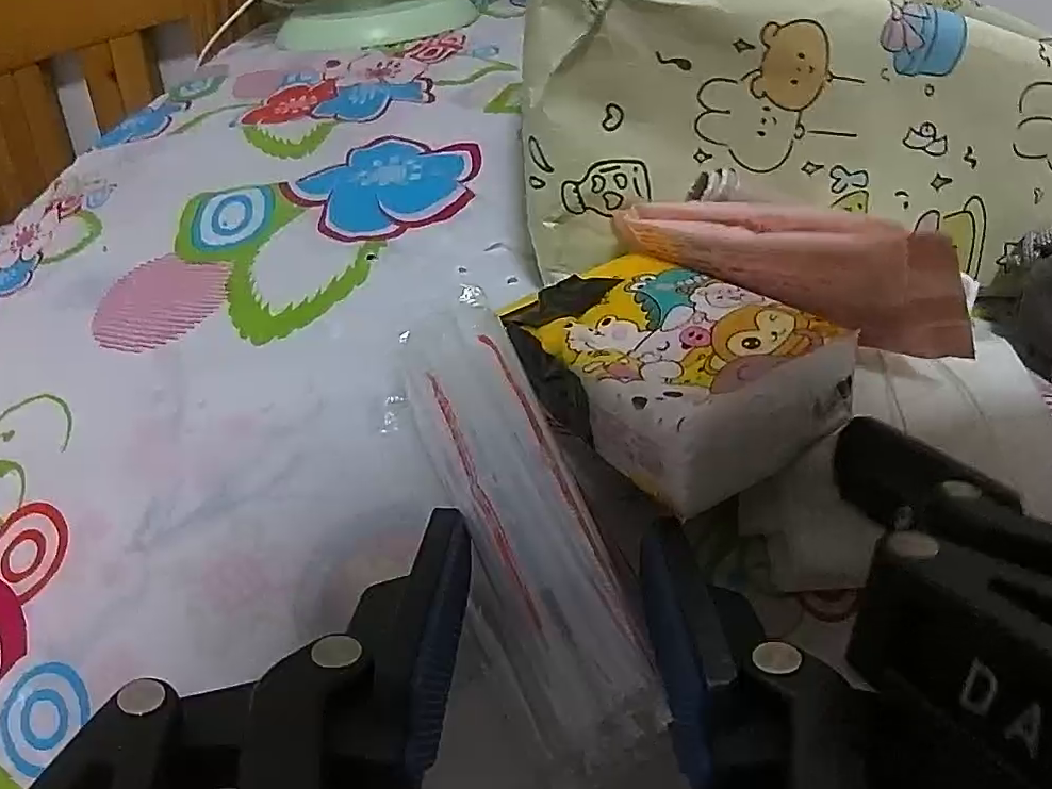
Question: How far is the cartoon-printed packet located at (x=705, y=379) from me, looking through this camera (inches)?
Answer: 4.7 inches

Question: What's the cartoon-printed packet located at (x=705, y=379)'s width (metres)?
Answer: 0.053 metres

